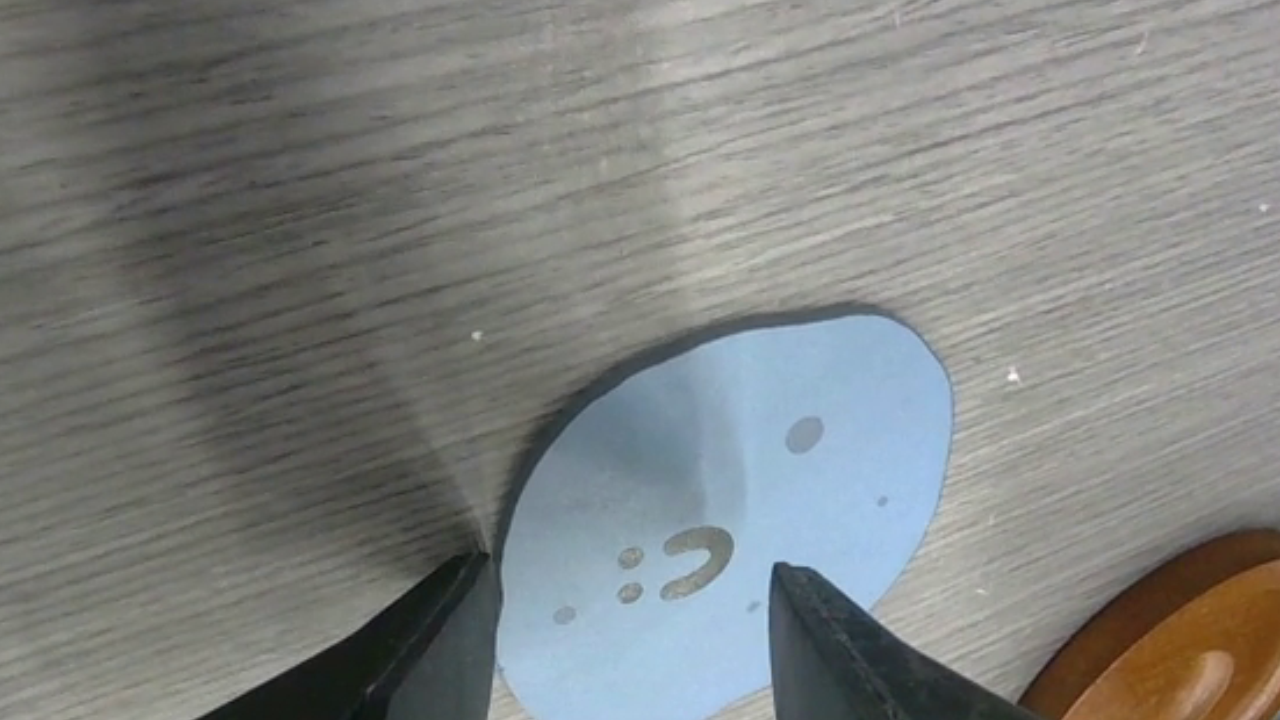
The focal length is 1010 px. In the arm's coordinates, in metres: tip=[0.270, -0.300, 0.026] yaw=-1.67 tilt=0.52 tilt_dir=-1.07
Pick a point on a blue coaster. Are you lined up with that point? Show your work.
Blue coaster: pixel (744, 461)
Going straight down, the gripper lands at: (598, 539)
Error right in the image ≈ 0.024 m
Error up in the image ≈ 0.009 m
Image right, in the arm's axes = (cos(yaw), sin(yaw)) = (cos(-1.67), sin(-1.67)) = (-0.099, -0.995)
Image up, in the arm's axes = (-sin(yaw), cos(yaw)) = (0.995, -0.099)
Move = error right × image right + error up × image up = 0.024 × (-0.099, -0.995) + 0.009 × (0.995, -0.099) = (0.007, -0.025) m
Goal = tip + move = (0.270, -0.300) + (0.007, -0.025) = (0.277, -0.325) m
Distance to move = √(0.007² + (-0.025)²) = 0.026 m
Lined up (within 0.02 m)? 0.026 ≥ 0.02, so no
